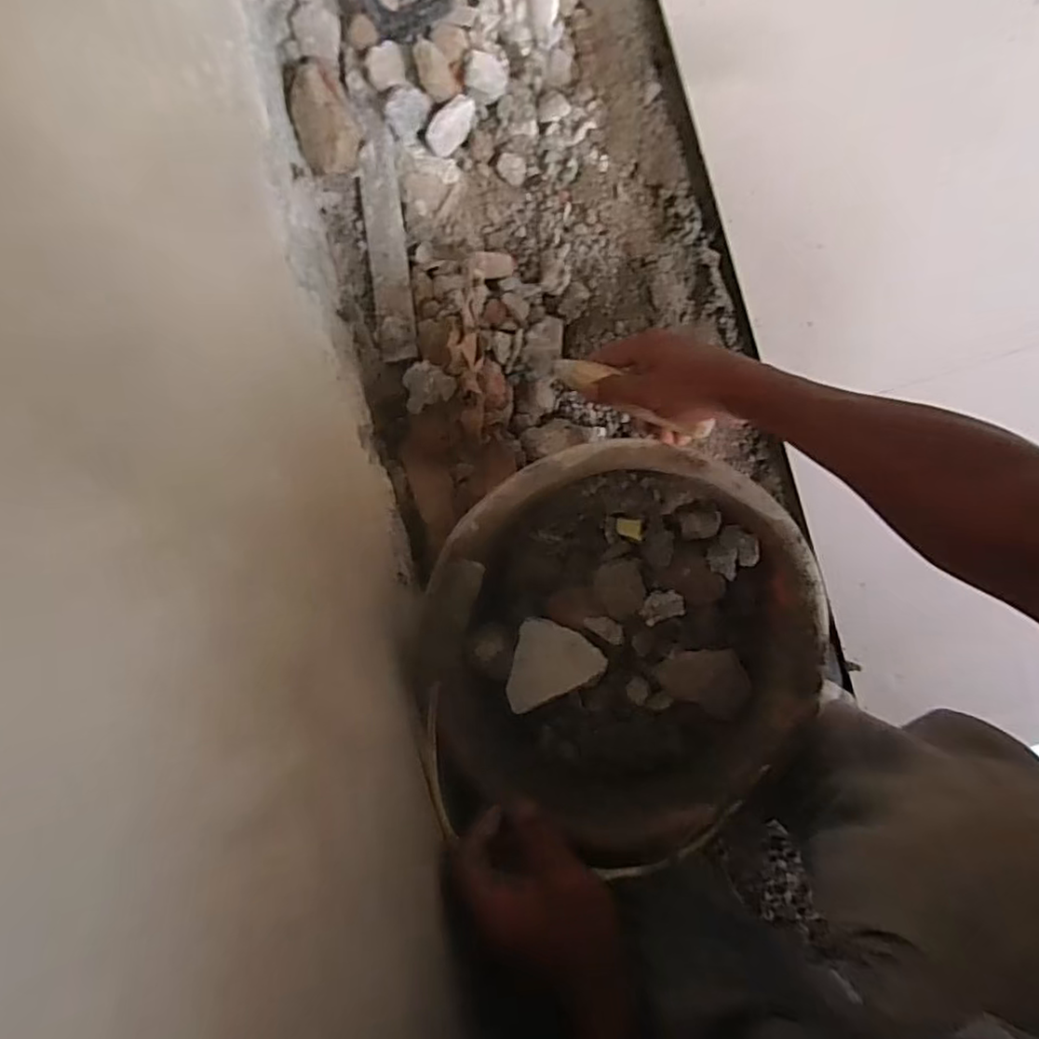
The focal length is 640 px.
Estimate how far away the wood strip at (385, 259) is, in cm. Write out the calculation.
Edges: (373, 133), (400, 362)
Actual size ~ 20.4 cm
Size in the image = sqrt((400 - 373)**2 + (362 - 133)**2) = 231 px
Distance = focal length * actual size / size in the image = 640 * 20.4 / 231 = 56.5 cm
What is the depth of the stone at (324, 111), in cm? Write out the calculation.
Edges: (302, 61), (343, 175)
Actual size ~ 10.4 cm
Size in the image = sqrt((343 - 302)**2 + (175 - 61)**2) = 121 px
Distance = focal length * actual size / size in the image = 640 * 10.4 / 121 = 55.0 cm
